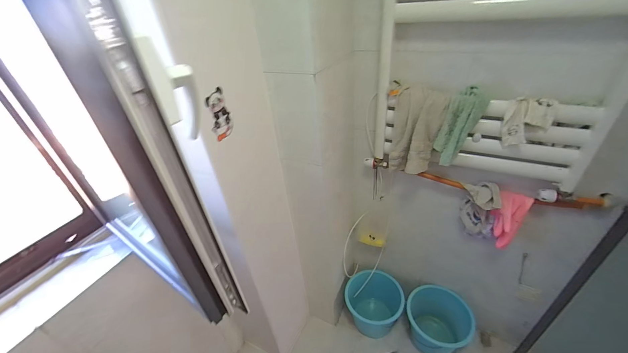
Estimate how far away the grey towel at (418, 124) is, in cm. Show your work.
Opposite edges: (427, 88), (405, 172)
Real size: about 29.4 cm
Apparent size = sqrt((427 - 405)^2 + (172 - 88)^2) = 87 px
Focal length: about 270 px
Depth = focal length * real size / apparent size = 270 * 29.4 / 87 = 91.2 cm
